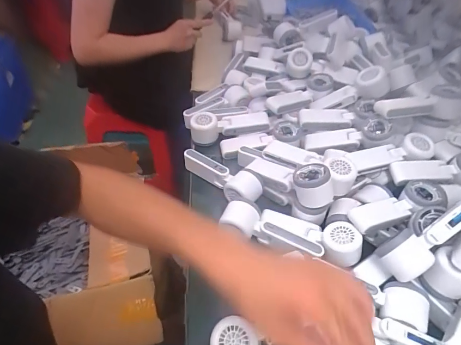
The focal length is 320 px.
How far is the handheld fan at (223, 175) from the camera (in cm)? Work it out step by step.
Edges: (184, 160), (261, 194)
Actual size ≈ 15.5 cm
Apparent size = √((261 − 184)² + (194 − 160)²) = 84 px
Depth = focal length × actual size ÷ apparent size = 320 × 15.5 ÷ 84 = 59.0 cm
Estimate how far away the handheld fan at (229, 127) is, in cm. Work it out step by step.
Edges: (190, 128), (269, 128)
Actual size ≈ 16.8 cm
Apparent size = 269 − 190 = 79 px
Depth = focal length × actual size ÷ apparent size = 320 × 16.8 ÷ 79 = 68.1 cm
